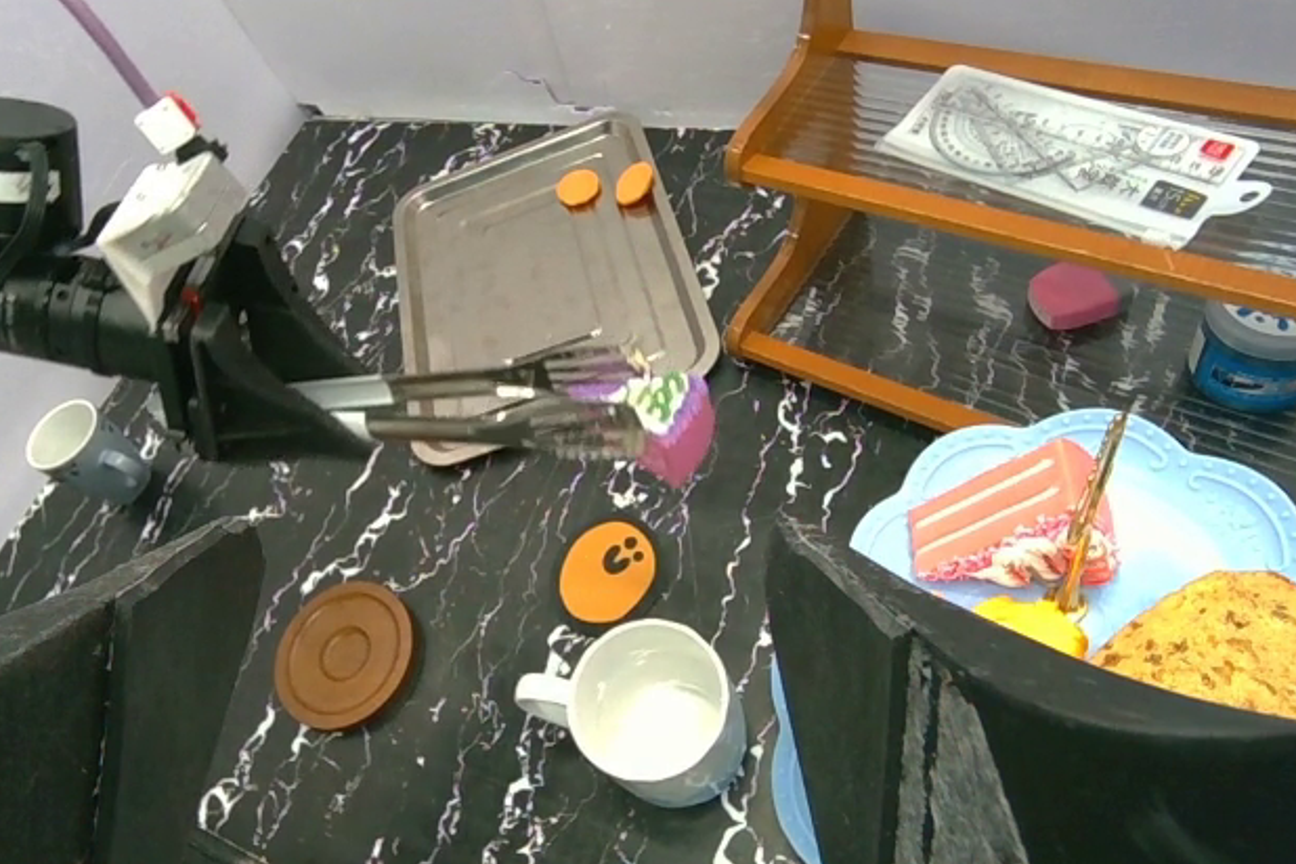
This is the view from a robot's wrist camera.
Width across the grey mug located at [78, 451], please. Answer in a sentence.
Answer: It measures about 0.063 m.
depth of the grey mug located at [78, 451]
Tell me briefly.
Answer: Maybe 0.747 m.
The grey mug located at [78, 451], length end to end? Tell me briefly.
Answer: 0.102 m end to end.
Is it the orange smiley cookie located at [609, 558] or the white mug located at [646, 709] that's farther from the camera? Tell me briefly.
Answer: Looks like the orange smiley cookie.
